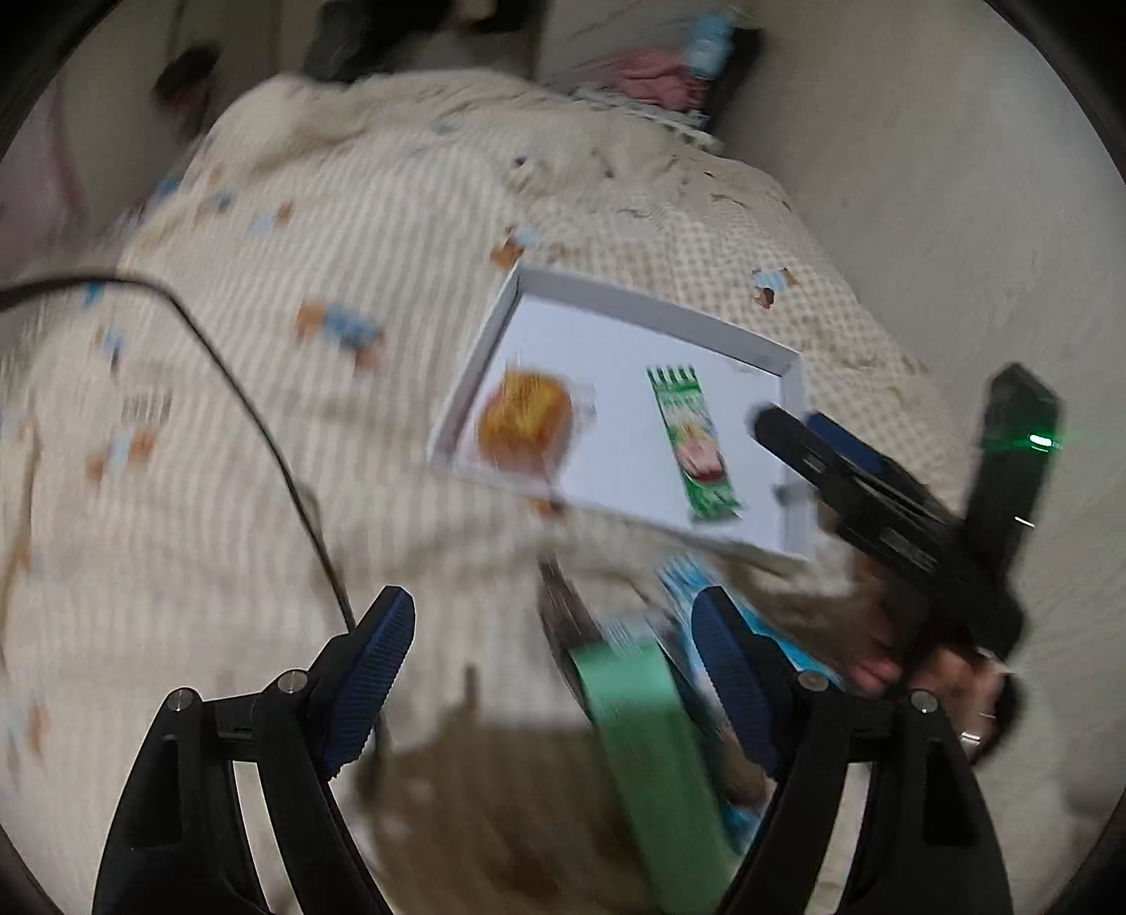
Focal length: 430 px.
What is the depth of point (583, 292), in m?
0.34
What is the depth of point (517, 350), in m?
0.33
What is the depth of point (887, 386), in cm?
33.3
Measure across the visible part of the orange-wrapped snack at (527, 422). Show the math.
Real size ≈ 6.2 cm
Endpoints: (481, 413), (571, 431)
Apparent size = √((571 − 481)² + (431 − 413)²) = 92 px
